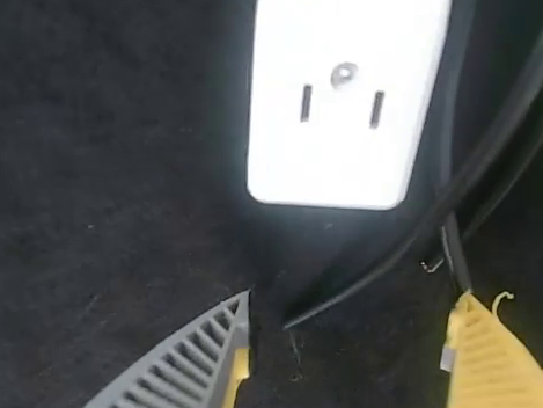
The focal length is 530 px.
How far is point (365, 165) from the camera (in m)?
0.084
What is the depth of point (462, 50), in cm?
9.4
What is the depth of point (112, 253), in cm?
11.3
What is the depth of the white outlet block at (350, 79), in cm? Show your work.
Physical span ≈ 2.7 cm
Opposite edges: (252, 73), (432, 85)
Span in pixels = √((432 − 252)² + (85 − 73)²) = 180 px
Depth = focal length × physical span / span in pixels = 530 × 2.7 / 180 = 8.0 cm
